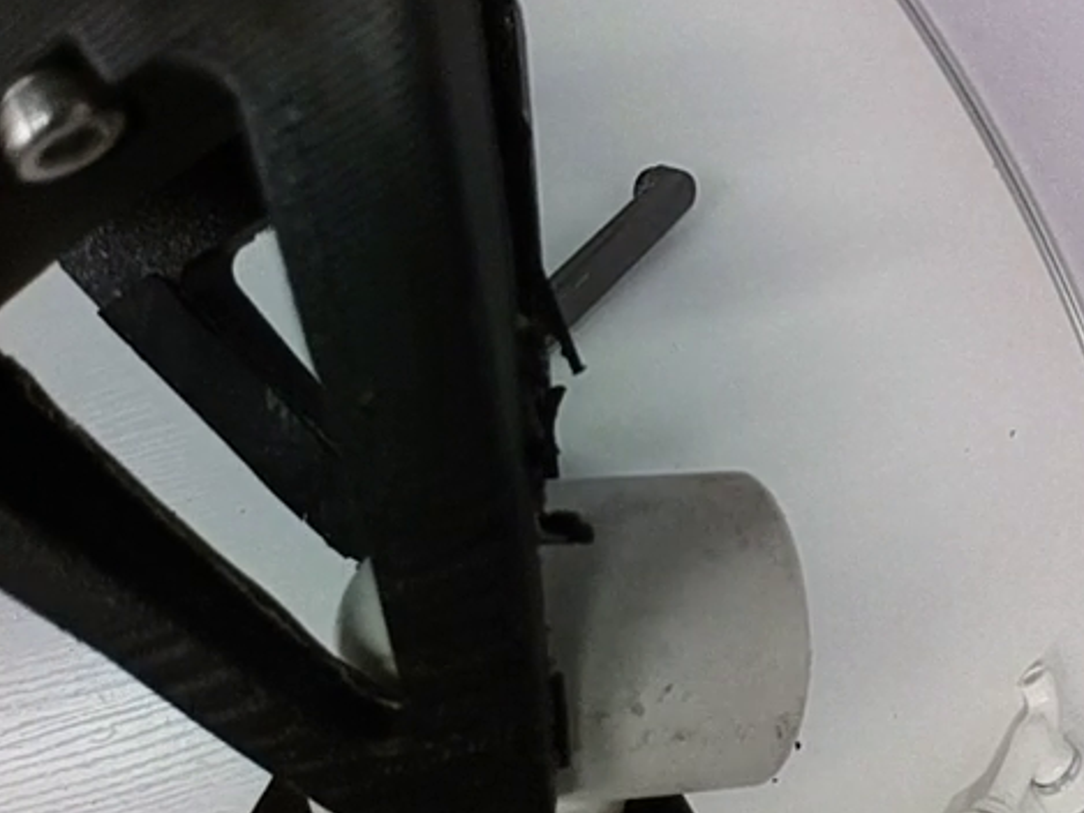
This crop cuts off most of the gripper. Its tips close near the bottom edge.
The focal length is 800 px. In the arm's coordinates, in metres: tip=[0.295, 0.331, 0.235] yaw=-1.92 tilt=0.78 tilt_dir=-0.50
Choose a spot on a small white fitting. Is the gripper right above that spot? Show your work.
Small white fitting: at (1048, 763)
Where the gripper would land: (491, 787)
Offset right in the picture ~ 0.335 m
Offset up in the picture ~ -0.073 m (as if seen from straight overhead; perspective puts the point's pixel above the landing spot)
Picture right, in the arm's axes = (cos(yaw), sin(yaw)) = (cos(-1.92), sin(-1.92)) = (-0.342, -0.940)
Picture up, in the arm's axes = (-sin(yaw), cos(yaw)) = (0.940, -0.342)
Move = offset right * picture right + offset up * picture up = 0.335 * (-0.342, -0.940) + (-0.073) * (0.940, -0.342) = (-0.183, -0.290) m
Target = tip + move = (0.295, 0.331) + (-0.183, -0.290) = (0.112, 0.041) m
Length of the move = sqrt((-0.183)**2 + (-0.290)**2) = 0.343 m
Lined up (within 0.02 m)? 0.343 >= 0.02, so no
